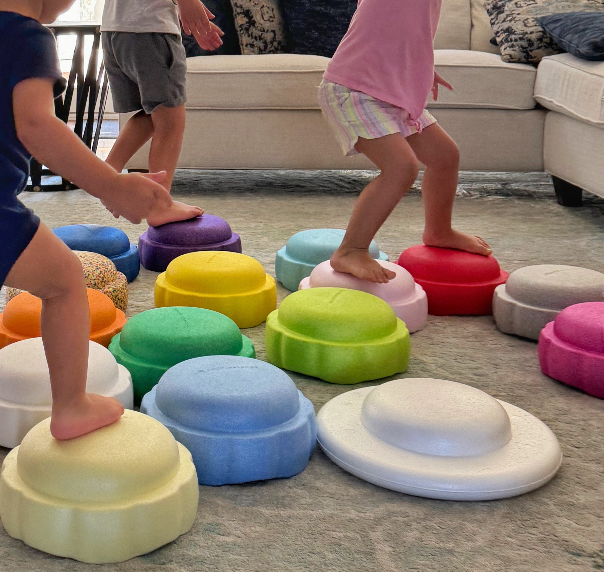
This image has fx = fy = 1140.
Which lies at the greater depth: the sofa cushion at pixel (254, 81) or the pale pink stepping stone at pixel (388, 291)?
the sofa cushion

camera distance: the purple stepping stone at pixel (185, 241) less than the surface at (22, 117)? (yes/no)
no

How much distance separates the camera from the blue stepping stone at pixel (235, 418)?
~186.1 centimeters

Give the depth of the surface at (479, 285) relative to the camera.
~260.3 centimeters

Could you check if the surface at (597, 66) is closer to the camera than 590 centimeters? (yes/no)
yes

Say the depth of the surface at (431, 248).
~269.7 centimeters

